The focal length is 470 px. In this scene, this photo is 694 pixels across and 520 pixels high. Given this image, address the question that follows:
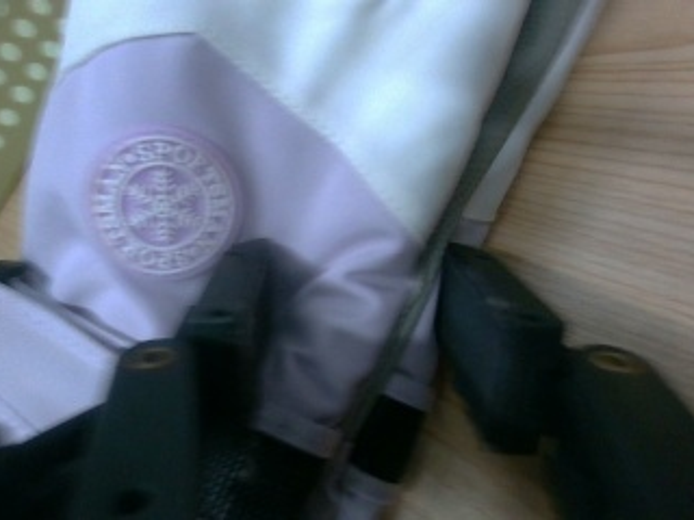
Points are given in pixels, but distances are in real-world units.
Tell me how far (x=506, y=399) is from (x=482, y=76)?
0.198 feet

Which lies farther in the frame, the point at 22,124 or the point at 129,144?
the point at 22,124

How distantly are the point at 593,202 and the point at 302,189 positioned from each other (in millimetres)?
67

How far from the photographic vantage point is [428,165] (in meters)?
0.09

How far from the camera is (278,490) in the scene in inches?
3.30

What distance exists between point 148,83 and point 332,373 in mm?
70

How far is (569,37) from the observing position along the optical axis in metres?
0.11

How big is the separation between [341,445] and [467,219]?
53 mm

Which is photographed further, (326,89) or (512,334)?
(326,89)

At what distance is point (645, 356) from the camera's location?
0.319 feet

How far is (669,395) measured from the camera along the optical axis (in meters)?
0.06

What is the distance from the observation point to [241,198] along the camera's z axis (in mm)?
99

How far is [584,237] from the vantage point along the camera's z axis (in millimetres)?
110

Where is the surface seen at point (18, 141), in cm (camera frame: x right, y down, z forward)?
(-18.4, -6.6, 24.7)

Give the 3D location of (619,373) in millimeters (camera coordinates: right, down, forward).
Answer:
(37, 16, 68)

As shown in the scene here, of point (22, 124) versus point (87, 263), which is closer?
point (87, 263)

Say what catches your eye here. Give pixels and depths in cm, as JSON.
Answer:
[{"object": "round snowflake badge", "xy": [163, 206], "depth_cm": 9.7}]

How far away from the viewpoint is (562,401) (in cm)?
6.9
